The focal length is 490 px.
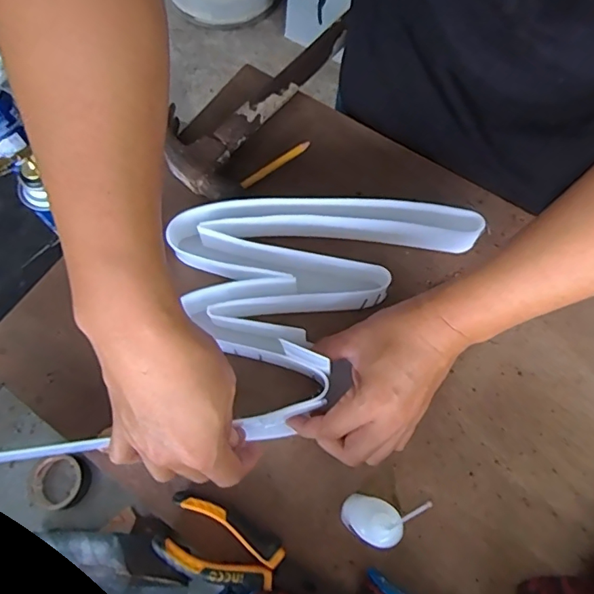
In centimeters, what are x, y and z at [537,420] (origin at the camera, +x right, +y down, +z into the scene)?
(20.2, 10.3, 41.4)

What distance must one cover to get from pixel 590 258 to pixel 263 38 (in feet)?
4.985

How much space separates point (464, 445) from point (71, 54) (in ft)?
1.268

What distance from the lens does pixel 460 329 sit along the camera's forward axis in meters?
0.361

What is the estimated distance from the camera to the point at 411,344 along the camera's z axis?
364mm

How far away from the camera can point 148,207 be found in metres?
0.281

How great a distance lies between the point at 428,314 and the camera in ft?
1.198

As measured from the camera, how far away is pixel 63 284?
1.530 ft

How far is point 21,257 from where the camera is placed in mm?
698

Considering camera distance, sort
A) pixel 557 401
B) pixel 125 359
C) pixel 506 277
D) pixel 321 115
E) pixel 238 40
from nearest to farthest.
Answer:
pixel 125 359 < pixel 506 277 < pixel 557 401 < pixel 321 115 < pixel 238 40

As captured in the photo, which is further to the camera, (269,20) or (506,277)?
(269,20)

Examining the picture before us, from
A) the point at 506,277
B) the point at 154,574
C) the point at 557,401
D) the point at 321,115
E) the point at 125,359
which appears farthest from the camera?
the point at 321,115

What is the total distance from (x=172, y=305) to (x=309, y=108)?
343mm

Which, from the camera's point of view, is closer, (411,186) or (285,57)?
(411,186)

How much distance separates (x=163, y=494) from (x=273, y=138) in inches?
14.27

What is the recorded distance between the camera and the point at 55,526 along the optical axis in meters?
0.415

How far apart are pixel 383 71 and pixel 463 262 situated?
201 mm

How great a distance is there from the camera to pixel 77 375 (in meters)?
0.444

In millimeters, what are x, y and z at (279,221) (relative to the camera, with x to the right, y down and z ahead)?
(-17, -71, 462)

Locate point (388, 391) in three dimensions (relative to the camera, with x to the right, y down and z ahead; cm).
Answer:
(6.7, 6.9, 35.8)

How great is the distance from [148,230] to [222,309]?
152mm

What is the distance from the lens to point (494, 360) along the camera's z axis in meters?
0.431

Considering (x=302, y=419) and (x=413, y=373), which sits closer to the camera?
(x=413, y=373)
